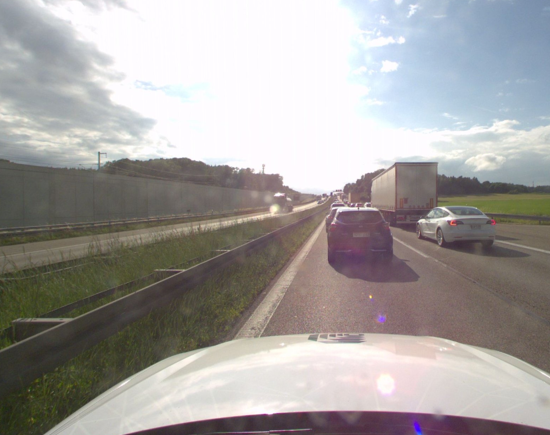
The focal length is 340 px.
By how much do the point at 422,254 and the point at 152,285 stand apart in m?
8.03

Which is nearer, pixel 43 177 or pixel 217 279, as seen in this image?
pixel 217 279

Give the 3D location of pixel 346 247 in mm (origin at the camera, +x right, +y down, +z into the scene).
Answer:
(1872, 737, 8553)

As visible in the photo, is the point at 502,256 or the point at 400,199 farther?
the point at 400,199

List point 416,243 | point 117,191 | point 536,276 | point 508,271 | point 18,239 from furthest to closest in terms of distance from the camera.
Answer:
point 117,191
point 18,239
point 416,243
point 508,271
point 536,276

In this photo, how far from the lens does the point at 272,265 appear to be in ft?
28.4

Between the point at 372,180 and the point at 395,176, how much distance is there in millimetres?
13447

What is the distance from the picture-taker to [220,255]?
601cm

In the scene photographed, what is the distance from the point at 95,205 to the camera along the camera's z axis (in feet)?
128

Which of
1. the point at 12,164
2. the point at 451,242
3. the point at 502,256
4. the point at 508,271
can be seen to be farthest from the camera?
the point at 12,164

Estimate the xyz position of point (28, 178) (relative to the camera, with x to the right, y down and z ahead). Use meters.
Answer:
(-19.38, -3.20, 31.41)

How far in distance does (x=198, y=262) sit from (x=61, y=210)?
3419 cm

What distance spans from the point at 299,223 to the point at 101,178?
29.2 metres

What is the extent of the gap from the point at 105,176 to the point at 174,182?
1580 centimetres

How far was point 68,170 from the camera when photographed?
35.5m

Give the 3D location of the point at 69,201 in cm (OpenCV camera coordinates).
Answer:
(-1856, -154, 3554)

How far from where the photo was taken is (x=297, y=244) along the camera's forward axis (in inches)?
505

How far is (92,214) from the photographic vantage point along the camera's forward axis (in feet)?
126

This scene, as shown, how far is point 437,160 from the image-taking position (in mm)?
19376

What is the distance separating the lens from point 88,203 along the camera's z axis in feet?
125

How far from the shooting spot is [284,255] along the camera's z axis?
10.5 m

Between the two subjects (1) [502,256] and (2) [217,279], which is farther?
(1) [502,256]

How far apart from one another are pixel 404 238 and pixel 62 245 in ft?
57.8
